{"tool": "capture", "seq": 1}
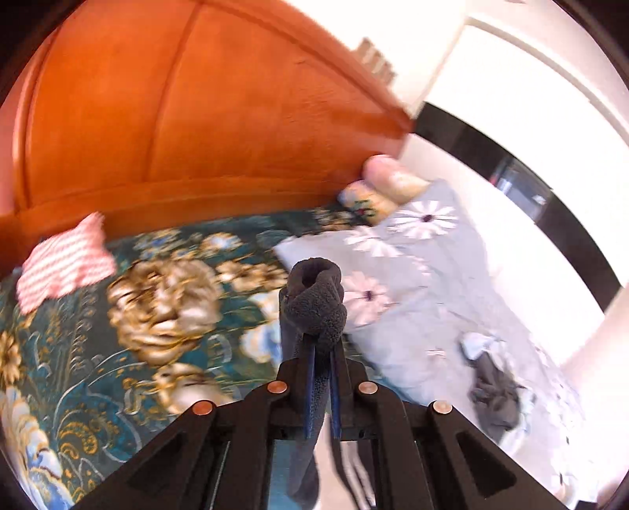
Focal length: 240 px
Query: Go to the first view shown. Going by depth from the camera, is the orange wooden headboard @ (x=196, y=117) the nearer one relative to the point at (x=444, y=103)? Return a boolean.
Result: true
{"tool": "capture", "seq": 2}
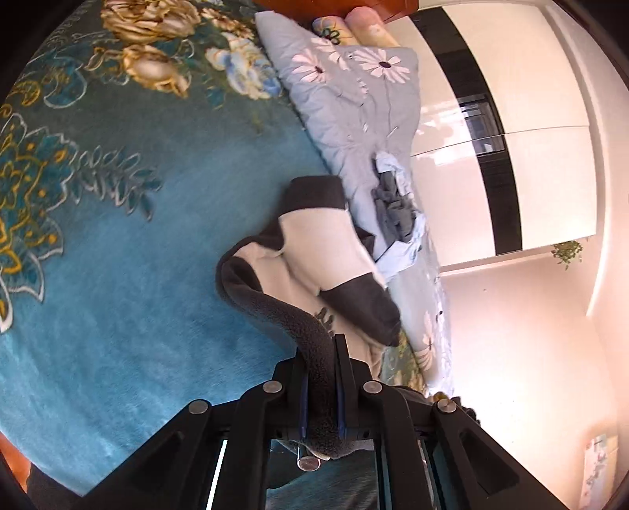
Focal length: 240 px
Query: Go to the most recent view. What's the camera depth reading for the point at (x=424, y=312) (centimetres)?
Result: 82.1 cm
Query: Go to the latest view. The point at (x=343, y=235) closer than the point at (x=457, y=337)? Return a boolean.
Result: true
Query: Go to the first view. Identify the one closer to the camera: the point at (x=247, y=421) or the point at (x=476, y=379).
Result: the point at (x=247, y=421)
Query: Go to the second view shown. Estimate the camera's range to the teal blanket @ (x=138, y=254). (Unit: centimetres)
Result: 16.1 cm
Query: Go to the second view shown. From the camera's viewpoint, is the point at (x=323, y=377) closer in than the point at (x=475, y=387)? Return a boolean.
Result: true
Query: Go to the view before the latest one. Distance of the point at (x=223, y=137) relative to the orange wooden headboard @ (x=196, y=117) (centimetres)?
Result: 8.8 cm
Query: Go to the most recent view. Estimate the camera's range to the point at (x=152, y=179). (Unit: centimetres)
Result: 17.7 cm
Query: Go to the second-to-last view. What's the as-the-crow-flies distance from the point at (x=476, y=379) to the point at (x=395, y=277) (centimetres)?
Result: 34.4 cm
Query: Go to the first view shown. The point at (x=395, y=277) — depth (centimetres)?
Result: 59.8 cm
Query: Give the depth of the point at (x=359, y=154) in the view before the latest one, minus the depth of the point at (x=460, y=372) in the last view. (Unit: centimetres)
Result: -130.1 cm
